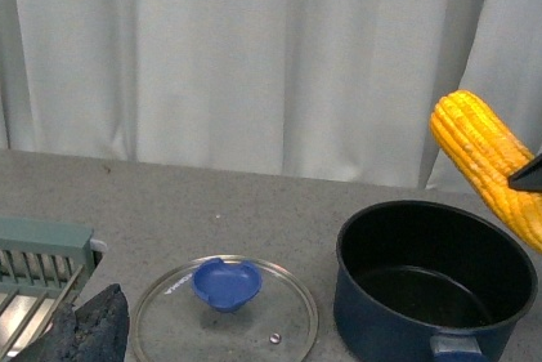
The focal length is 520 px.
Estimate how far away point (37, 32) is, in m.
0.620
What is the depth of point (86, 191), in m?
0.660
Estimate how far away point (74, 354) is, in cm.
7.7
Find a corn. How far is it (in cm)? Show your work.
Pixel: (484, 150)
Edges: (477, 191), (527, 150)
Span in pixels = √((527 − 477)² + (191 − 150)²) = 65 px
True span ≈ 4.8 cm
Depth = focal length × true span ÷ span in pixels = 520 × 4.8 ÷ 65 = 38.4 cm
